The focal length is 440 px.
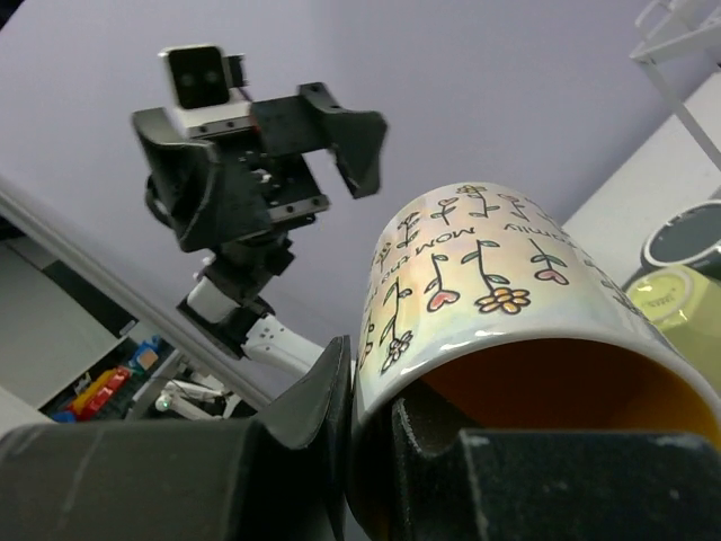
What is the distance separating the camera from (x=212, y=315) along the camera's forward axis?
0.605 meters

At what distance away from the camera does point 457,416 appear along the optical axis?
0.266ft

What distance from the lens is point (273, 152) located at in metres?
0.309

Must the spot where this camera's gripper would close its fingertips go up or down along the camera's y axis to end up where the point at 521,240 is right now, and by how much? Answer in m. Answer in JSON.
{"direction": "up", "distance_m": 0.028}

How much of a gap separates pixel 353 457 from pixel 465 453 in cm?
6.1

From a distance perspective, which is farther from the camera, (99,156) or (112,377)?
(112,377)

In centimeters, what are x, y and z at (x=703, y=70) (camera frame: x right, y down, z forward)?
(60.0, -37.2, 78.6)

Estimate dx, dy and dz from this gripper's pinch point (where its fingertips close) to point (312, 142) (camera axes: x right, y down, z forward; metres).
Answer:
(-0.040, -0.116, 0.173)

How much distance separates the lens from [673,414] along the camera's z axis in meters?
0.107

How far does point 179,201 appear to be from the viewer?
0.845ft

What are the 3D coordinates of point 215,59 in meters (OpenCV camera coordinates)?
(-0.112, -0.159, 0.320)

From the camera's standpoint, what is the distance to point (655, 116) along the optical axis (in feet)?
2.636

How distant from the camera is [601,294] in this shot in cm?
9.8

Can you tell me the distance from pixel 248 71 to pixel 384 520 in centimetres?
78.3

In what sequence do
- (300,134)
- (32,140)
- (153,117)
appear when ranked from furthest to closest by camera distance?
(32,140) → (300,134) → (153,117)

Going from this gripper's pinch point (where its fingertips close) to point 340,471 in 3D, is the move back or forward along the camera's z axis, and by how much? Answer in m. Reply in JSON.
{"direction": "back", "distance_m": 0.062}

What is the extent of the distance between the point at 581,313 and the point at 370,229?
29.51 inches

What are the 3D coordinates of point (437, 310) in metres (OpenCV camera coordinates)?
(0.015, 0.007, 0.096)

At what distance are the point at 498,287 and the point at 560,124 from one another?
82.0 cm

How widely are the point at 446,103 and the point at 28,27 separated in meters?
0.693

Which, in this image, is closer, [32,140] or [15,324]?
[32,140]

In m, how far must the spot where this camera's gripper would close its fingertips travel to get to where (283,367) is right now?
0.498

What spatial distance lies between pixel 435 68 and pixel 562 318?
2.532ft

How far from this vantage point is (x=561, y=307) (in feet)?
0.291

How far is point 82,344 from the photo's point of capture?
3.248m

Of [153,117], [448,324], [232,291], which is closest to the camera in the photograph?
[448,324]

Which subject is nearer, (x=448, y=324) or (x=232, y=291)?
(x=448, y=324)
